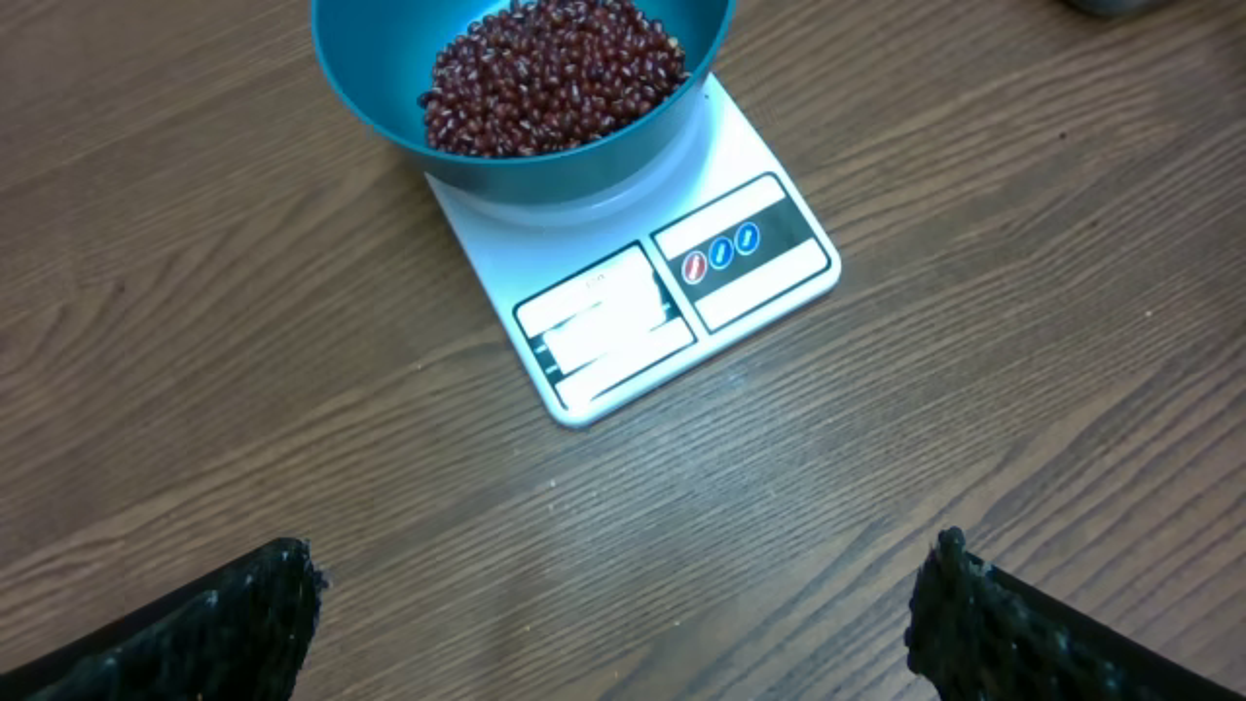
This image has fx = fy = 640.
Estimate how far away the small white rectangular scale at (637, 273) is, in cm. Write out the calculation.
True size: about 15.1 cm
Edges: (495, 308), (774, 158)
Size in the image = sqrt((774 - 495)^2 + (308 - 158)^2) = 317 px
Distance from the camera = focal length * true size / size in the image = 640 * 15.1 / 317 = 30.5 cm
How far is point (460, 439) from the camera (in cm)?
29.6
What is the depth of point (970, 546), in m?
0.266
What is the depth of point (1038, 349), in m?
0.290
